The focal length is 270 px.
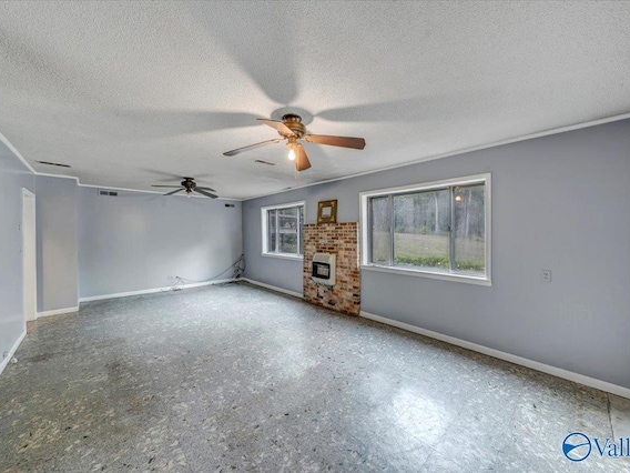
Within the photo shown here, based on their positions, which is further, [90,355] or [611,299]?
[90,355]

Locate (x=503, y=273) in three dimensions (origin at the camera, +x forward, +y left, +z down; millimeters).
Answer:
(3056, -2140, 421)

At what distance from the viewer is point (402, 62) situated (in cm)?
164

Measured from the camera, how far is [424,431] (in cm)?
199

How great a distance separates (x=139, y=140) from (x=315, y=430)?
3.31 meters

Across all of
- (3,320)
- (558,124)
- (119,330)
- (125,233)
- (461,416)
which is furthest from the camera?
(125,233)

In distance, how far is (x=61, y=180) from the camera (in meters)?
5.02

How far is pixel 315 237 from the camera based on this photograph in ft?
18.2

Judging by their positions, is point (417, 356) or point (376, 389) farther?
point (417, 356)

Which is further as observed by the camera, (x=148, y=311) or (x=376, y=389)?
(x=148, y=311)

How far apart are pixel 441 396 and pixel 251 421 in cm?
164

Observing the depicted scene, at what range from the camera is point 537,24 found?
1.33m

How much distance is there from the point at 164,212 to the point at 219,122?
17.0 feet

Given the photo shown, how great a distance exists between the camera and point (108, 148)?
3.35 m

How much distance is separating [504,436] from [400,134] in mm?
2694

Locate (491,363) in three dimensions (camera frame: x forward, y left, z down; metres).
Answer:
(2.94, -1.94, 1.39)

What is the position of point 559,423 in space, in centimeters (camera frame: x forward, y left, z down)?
(204, -187, 142)

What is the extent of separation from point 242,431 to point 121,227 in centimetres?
596

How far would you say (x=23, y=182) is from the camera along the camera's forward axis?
157 inches

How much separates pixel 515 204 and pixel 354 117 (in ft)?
6.77

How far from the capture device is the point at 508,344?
118 inches

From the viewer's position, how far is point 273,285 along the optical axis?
6.92 meters

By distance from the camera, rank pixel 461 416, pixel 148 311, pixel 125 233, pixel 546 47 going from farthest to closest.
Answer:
pixel 125 233 → pixel 148 311 → pixel 461 416 → pixel 546 47
